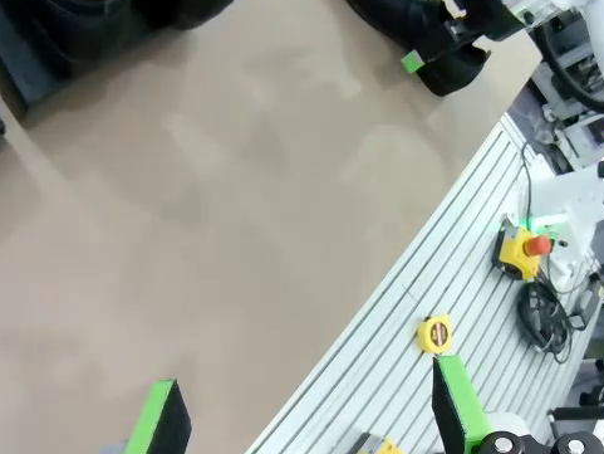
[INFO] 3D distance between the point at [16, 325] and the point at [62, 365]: 0.054 meters
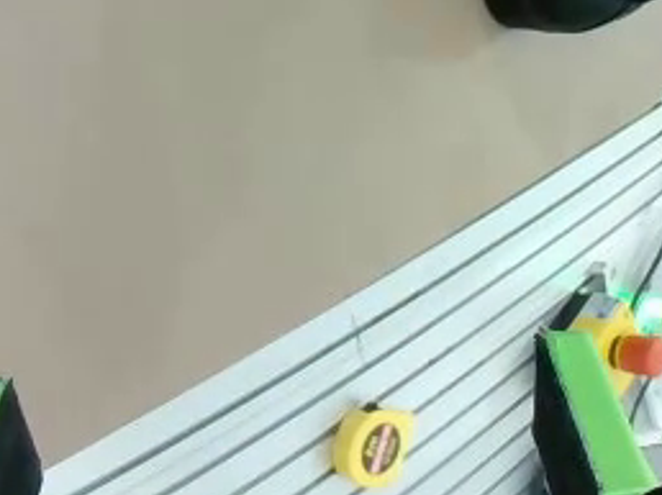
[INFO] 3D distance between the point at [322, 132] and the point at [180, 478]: 0.266 meters
